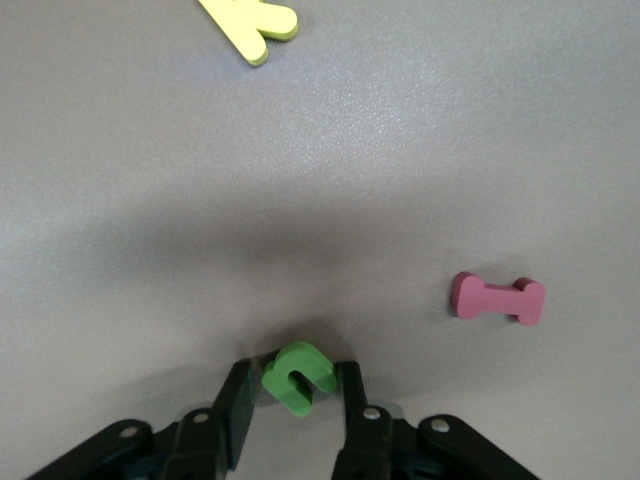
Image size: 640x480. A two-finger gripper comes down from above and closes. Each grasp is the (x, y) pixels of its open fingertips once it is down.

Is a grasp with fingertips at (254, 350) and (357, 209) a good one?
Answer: No

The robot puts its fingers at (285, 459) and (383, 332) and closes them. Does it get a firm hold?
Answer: No

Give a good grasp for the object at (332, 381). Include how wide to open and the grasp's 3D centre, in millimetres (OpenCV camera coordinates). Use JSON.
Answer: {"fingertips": [[239, 421], [360, 320]], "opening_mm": 64, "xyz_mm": [-9, 51, 152]}

